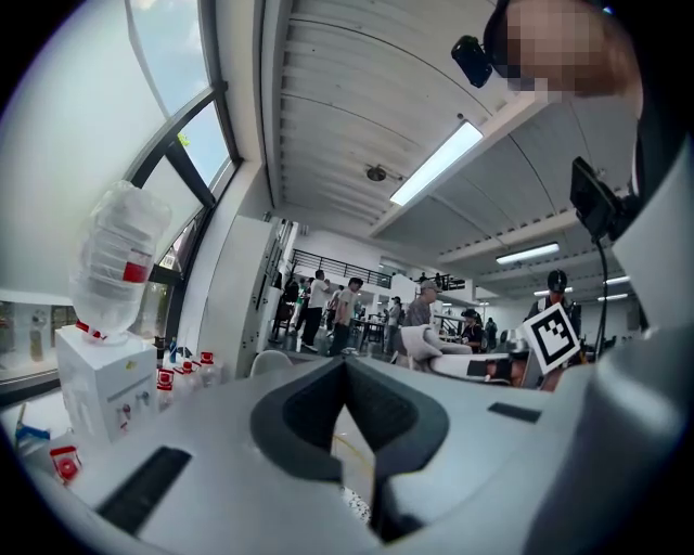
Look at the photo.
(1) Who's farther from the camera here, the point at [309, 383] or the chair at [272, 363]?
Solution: chair at [272, 363]
